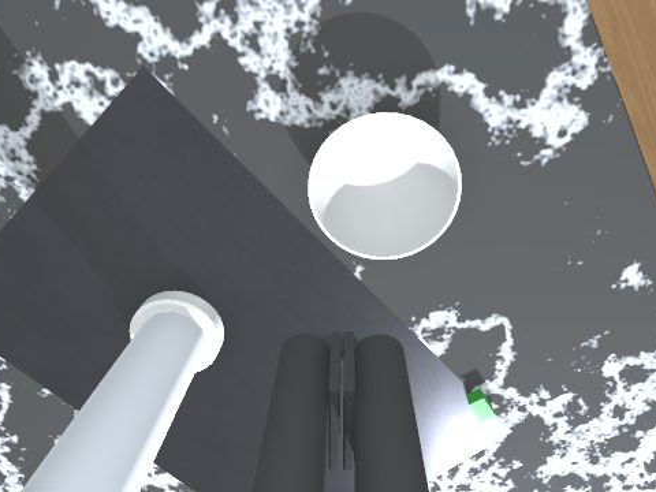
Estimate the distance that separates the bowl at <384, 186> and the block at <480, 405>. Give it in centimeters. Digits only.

26

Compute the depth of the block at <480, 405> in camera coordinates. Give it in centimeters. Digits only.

51

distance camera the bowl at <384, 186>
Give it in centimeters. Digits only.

43

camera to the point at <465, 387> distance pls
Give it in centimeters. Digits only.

52

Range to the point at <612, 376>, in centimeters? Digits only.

50

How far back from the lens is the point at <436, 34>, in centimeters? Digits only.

38

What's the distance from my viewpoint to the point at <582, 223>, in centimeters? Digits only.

43

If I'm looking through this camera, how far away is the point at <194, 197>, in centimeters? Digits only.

45

